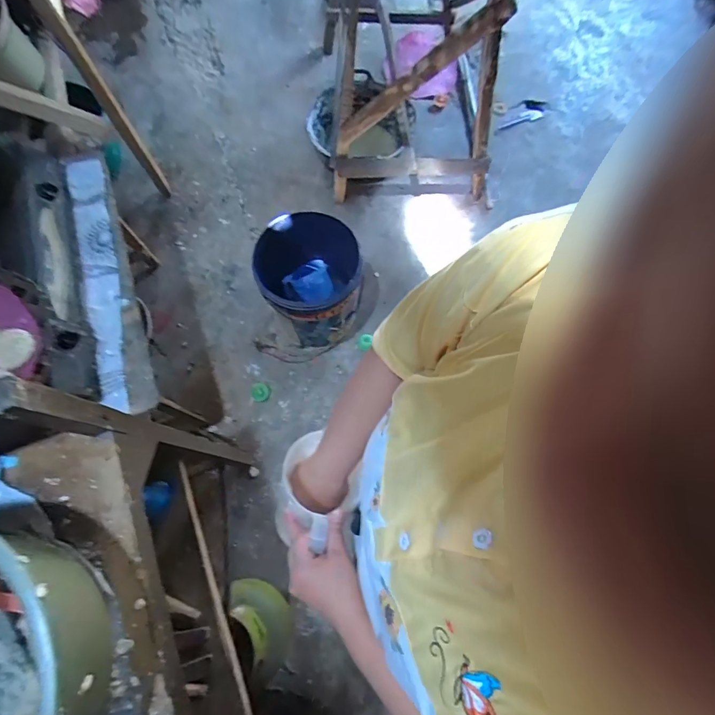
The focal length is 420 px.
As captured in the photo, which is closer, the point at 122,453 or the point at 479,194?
the point at 122,453

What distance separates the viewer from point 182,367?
1.484 meters

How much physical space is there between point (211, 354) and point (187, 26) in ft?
5.561

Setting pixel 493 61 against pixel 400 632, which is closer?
pixel 400 632

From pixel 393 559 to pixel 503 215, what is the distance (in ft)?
5.203

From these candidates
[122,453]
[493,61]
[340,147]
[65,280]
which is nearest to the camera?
[122,453]

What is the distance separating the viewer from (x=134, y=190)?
5.352ft

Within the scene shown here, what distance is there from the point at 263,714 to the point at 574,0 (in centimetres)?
276.7

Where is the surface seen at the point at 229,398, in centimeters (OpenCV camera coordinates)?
(-43.5, 13.9, 142.4)

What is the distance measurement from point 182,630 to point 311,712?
0.606 m

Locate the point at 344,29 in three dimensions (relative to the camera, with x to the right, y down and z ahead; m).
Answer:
(-0.035, -0.889, 1.142)

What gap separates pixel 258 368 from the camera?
4.794ft

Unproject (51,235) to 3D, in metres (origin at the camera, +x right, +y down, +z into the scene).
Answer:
(-0.736, -0.292, 1.017)

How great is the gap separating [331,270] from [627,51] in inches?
65.20

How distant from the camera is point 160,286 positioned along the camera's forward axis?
1.554 meters

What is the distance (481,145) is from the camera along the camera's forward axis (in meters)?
1.357

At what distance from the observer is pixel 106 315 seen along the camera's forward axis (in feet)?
3.409

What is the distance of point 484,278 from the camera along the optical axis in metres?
0.284

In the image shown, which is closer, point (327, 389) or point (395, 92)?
point (395, 92)

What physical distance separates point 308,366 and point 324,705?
100.0 cm

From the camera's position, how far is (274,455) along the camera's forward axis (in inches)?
53.99

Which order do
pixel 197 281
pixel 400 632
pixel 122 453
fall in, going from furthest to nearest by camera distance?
1. pixel 197 281
2. pixel 122 453
3. pixel 400 632

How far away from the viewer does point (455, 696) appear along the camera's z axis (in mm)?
257
